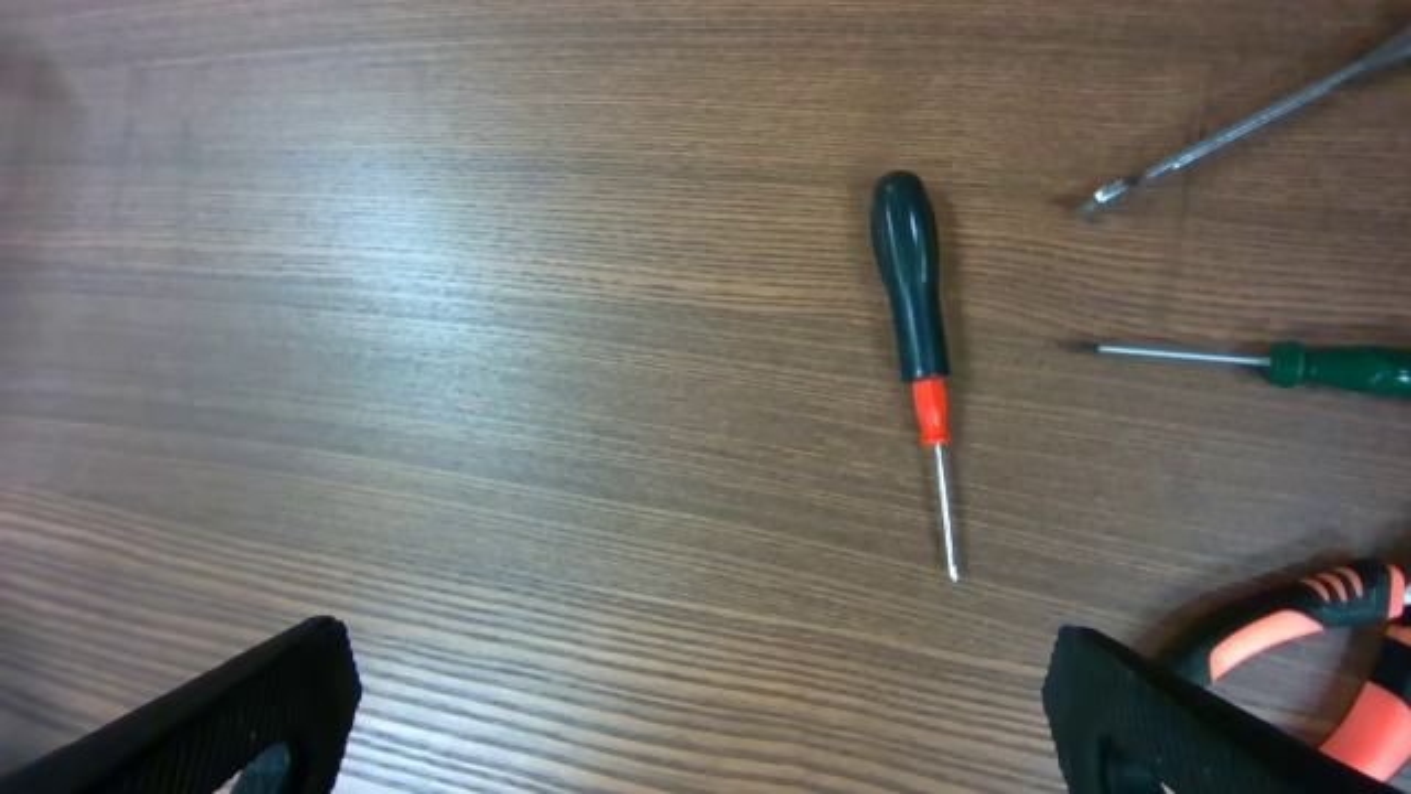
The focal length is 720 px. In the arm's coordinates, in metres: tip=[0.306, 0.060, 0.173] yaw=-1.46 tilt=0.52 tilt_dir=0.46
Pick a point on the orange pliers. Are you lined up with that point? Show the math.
Orange pliers: pixel (1354, 594)
Where the gripper would land: (793, 511)
Offset right in the picture: about 0.177 m
Offset up in the picture: about -0.019 m
Picture right, in the arm's axes = (cos(yaw), sin(yaw)) = (cos(-1.46), sin(-1.46)) = (0.111, -0.994)
Picture up, in the arm's axes = (-sin(yaw), cos(yaw)) = (0.994, 0.111)
Move = offset right * picture right + offset up * picture up = 0.177 * (0.111, -0.994) + (-0.019) * (0.994, 0.111) = (0.001, -0.178) m
New position = tip + move = (0.306, 0.060) + (0.001, -0.178) = (0.307, -0.118) m
Length of the move = sqrt(0.001^2 + (-0.178)^2) = 0.178 m
Lined up (within 0.02 m)? 0.178 >= 0.02, so no
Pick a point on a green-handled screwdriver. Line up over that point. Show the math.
Green-handled screwdriver: pixel (1370, 371)
Where the gripper would land: (793, 511)
Offset right in the picture: about 0.184 m
Offset up in the picture: about 0.051 m
Picture right, in the arm's axes = (cos(yaw), sin(yaw)) = (cos(-1.46), sin(-1.46)) = (0.111, -0.994)
Picture up, in the arm's axes = (-sin(yaw), cos(yaw)) = (0.994, 0.111)
Move = offset right * picture right + offset up * picture up = 0.184 * (0.111, -0.994) + 0.051 * (0.994, 0.111) = (0.071, -0.177) m
New position = tip + move = (0.306, 0.060) + (0.071, -0.177) = (0.377, -0.117) m
Length of the move = sqrt(0.071^2 + (-0.177)^2) = 0.191 m
Lined up before the move (within 0.02 m)? 0.191 >= 0.02, so no
